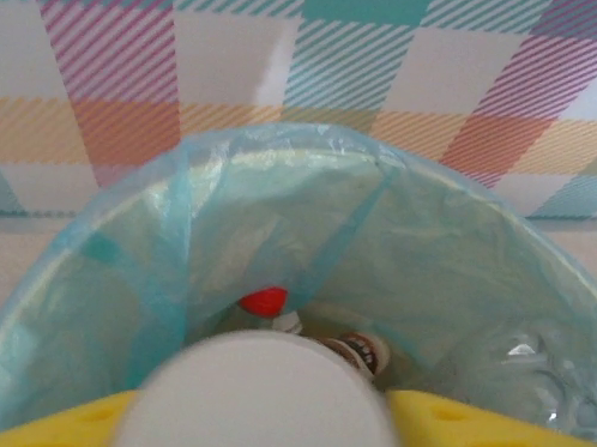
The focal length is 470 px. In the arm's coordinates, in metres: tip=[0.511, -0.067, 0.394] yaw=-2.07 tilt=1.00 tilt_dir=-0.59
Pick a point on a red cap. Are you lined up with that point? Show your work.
Red cap: pixel (264, 301)
Where the gripper would land if lowered straight down: (272, 415)
Error right in the image ≈ 0.021 m
Error up in the image ≈ 0.096 m
Image right, in the arm's axes = (cos(yaw), sin(yaw)) = (cos(-2.07), sin(-2.07)) = (-0.479, -0.878)
Image up, in the arm's axes = (-sin(yaw), cos(yaw)) = (0.878, -0.479)
Move = error right × image right + error up × image up = 0.021 × (-0.479, -0.878) + 0.096 × (0.878, -0.479) = (0.074, -0.064) m
Target = tip + move = (0.511, -0.067) + (0.074, -0.064) = (0.585, -0.131) m
Length of the move = √(0.074² + (-0.064)²) = 0.098 m
Lined up (within 0.02 m)? 0.098 ≥ 0.02, so no
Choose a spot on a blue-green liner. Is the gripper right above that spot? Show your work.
Blue-green liner: pixel (132, 260)
Where the gripper would land if lowered straight down: (272, 415)
Error right in the image ≈ -0.048 m
Error up in the image ≈ 0.080 m
Image right, in the arm's axes = (cos(yaw), sin(yaw)) = (cos(-2.07), sin(-2.07)) = (-0.479, -0.878)
Image up, in the arm's axes = (-sin(yaw), cos(yaw)) = (0.878, -0.479)
Move = error right × image right + error up × image up = -0.048 × (-0.479, -0.878) + 0.080 × (0.878, -0.479) = (0.093, 0.004) m
Target = tip + move = (0.511, -0.067) + (0.093, 0.004) = (0.604, -0.063) m
Length of the move = √(0.093² + 0.004²) = 0.093 m
Lined up (within 0.02 m)? 0.093 ≥ 0.02, so no
